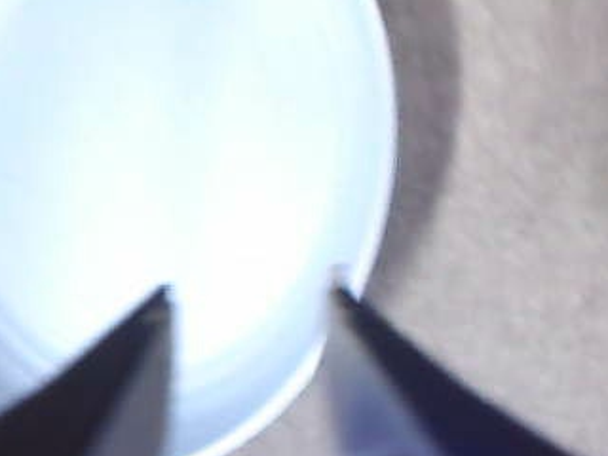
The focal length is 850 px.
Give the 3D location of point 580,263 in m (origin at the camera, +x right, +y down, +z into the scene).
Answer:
(0.068, 0.008, 0.219)

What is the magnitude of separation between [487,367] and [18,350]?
6.11 inches

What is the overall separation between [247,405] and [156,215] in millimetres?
69

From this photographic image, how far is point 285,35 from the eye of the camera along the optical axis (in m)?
0.25

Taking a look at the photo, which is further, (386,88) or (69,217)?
(69,217)

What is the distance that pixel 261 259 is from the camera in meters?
0.25

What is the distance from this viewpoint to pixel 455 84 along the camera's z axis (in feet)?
0.76

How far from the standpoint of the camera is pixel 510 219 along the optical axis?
0.739 feet

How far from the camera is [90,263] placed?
0.918ft

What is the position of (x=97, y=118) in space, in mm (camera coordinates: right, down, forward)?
(-69, -36, 280)

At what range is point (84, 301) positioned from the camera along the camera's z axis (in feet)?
0.92

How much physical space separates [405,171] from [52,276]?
127mm

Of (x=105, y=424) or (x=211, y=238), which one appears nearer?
(x=105, y=424)

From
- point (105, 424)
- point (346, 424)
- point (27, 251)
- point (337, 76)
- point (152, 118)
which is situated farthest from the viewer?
point (27, 251)

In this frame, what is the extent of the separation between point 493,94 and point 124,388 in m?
0.16

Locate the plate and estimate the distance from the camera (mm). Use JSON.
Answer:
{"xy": [124, 124], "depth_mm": 275}

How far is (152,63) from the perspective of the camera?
271 mm

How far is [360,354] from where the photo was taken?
108mm
